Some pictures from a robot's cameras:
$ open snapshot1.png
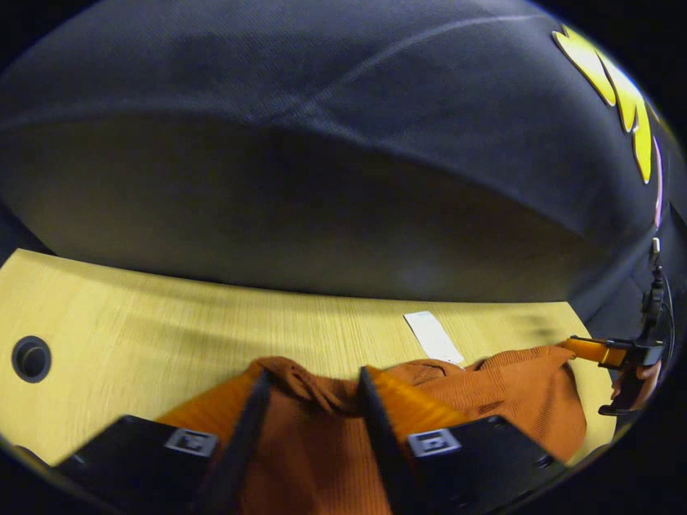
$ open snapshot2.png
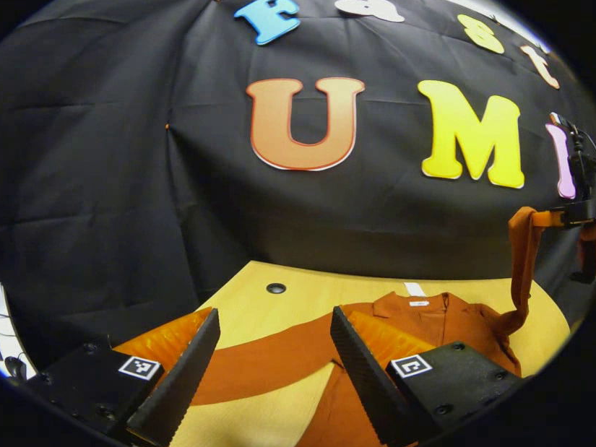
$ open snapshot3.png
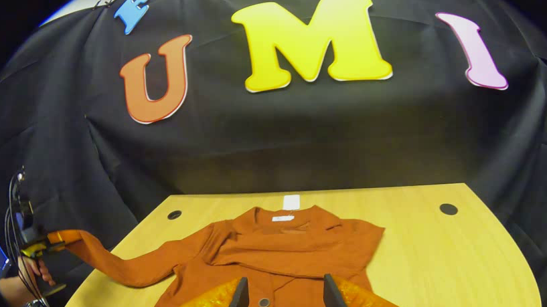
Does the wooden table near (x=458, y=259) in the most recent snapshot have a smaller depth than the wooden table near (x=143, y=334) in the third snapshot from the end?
no
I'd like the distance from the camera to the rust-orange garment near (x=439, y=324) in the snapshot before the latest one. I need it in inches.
15.9
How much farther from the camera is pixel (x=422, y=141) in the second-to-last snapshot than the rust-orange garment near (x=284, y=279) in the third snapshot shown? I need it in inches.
5.6
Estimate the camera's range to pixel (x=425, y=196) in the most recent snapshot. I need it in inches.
19.8
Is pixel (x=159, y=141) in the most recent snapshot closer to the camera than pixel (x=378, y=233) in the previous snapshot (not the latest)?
no
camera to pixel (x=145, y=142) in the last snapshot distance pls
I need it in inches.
25.8
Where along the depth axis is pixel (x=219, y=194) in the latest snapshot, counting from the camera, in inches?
29.8
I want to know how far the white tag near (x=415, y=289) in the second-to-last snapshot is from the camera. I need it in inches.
22.5
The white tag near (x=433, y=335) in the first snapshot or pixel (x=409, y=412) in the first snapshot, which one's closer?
pixel (x=409, y=412) in the first snapshot
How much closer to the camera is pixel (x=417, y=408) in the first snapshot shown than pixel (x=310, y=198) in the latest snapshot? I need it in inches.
21.1
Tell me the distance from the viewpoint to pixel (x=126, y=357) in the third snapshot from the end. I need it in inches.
4.9
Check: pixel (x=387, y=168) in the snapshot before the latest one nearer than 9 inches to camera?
no
